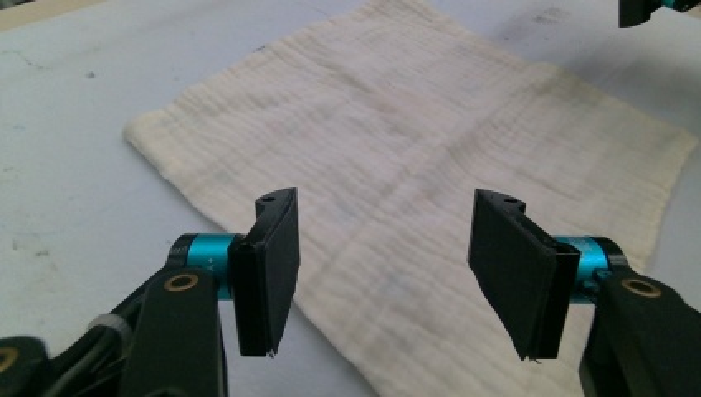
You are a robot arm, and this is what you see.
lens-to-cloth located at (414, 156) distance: 23.4 cm
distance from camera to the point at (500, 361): 16.2 cm
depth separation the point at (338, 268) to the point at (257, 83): 8.2 cm
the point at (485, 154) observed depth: 24.1 cm
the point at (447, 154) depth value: 23.7 cm
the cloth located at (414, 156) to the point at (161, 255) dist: 15.7 cm
